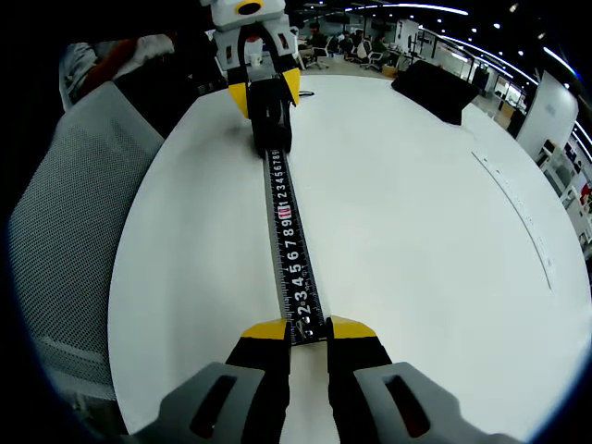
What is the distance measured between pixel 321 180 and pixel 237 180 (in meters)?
0.09

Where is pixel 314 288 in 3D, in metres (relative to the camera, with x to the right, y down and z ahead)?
(0.008, 0.042, 0.130)

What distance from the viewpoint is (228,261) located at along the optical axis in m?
0.15

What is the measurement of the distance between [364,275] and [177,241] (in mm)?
173

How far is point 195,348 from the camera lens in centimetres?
11.2

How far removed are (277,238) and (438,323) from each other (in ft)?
0.49

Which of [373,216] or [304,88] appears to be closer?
[373,216]

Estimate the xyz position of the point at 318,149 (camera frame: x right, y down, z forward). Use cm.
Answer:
(2.0, -9.7, 23.1)

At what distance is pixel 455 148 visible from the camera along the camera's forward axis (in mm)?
253

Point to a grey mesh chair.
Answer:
[84, 213]

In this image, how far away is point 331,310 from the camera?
0.13 m

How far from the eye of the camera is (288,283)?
0.13 m

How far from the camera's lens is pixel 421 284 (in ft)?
0.44

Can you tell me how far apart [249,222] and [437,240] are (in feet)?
0.59

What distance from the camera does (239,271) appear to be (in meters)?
0.15

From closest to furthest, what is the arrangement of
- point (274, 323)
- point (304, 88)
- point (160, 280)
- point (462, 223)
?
point (274, 323)
point (160, 280)
point (462, 223)
point (304, 88)

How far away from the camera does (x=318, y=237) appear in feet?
0.54

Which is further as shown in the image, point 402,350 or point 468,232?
point 468,232
